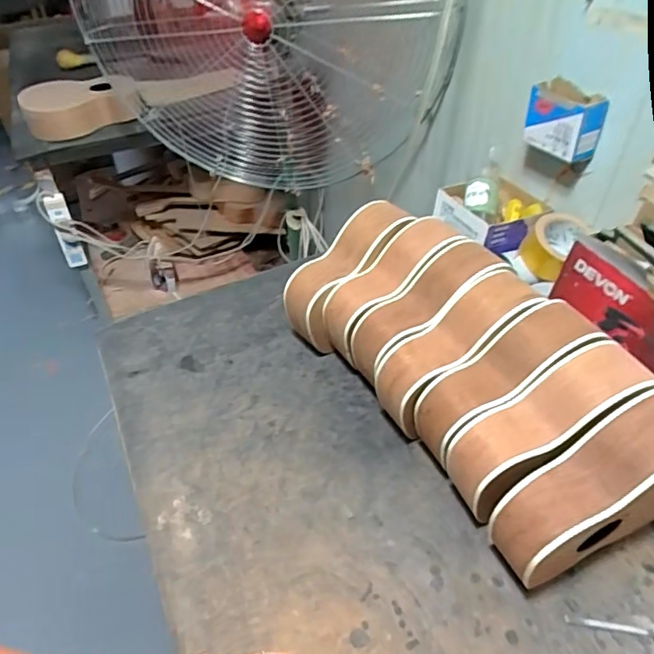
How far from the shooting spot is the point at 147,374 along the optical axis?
75.5 cm

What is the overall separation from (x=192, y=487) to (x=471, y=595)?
34.1 centimetres

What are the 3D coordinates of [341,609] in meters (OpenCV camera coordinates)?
(0.015, 0.294, 0.533)

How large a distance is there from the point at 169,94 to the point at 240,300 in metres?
0.891

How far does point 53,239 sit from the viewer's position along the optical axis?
2497mm

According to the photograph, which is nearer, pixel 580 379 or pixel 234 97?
pixel 580 379

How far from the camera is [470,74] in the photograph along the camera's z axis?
103.0 centimetres

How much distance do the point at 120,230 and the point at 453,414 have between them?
6.277ft

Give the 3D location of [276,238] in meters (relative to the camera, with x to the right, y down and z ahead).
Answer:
(-0.199, -0.350, 2.036)

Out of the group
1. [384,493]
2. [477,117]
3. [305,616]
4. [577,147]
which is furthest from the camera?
[477,117]

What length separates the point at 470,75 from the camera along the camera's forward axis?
3.370 feet

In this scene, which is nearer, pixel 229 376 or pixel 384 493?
pixel 384 493

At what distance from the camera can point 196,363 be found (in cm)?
77.0

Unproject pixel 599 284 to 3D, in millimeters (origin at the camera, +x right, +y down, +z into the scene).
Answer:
(381, -59, 720)

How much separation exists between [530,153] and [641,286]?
0.355 metres

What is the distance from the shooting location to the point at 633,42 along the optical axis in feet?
2.262

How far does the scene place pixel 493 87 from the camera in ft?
3.285

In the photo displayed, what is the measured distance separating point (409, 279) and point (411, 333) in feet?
0.291

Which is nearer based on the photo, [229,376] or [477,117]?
[229,376]

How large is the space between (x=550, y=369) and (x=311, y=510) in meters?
0.315

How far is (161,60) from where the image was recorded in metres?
1.724

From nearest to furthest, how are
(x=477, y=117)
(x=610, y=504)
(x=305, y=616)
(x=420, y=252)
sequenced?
(x=610, y=504), (x=305, y=616), (x=420, y=252), (x=477, y=117)

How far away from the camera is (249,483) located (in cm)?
63.3
